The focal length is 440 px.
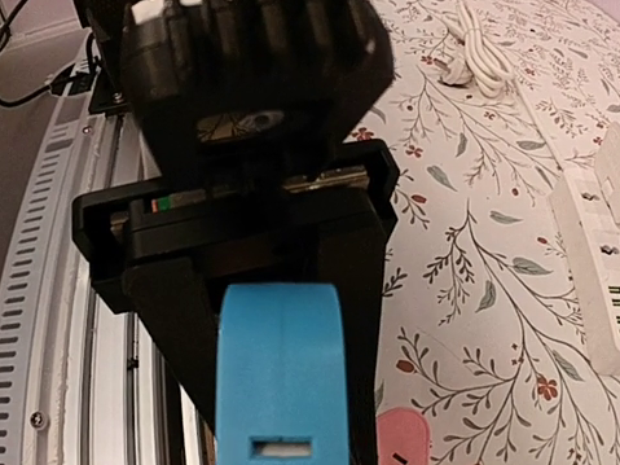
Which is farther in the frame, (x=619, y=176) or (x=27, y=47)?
(x=27, y=47)

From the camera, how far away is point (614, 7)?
0.593 metres

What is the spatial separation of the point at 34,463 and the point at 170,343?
0.188 meters

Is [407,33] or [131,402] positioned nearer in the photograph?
[131,402]

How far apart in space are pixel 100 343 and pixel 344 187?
0.667 feet

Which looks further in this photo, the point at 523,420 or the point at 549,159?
the point at 549,159

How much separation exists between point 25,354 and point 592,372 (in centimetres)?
36.8

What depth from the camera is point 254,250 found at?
11.7 cm

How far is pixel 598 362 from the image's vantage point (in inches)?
9.13

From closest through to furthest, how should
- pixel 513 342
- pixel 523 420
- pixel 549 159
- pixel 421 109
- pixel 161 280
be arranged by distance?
1. pixel 161 280
2. pixel 523 420
3. pixel 513 342
4. pixel 549 159
5. pixel 421 109

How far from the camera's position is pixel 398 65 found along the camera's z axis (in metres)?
0.448

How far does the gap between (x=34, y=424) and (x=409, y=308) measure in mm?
240

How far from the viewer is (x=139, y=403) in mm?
229

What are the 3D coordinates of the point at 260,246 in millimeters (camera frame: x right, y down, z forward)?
(-13, 4, 117)

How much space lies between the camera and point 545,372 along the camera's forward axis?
0.780ft

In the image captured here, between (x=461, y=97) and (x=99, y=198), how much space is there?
1.264 feet

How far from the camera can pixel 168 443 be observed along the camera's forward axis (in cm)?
21.6

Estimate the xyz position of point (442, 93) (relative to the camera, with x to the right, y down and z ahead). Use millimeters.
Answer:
(133, -137, 415)

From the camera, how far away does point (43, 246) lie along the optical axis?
296 millimetres

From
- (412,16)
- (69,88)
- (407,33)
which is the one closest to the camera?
(69,88)

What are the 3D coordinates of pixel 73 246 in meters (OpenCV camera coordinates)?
(-0.175, 0.011, 0.295)

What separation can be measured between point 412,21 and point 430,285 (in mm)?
398

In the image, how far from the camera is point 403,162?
1.151 ft
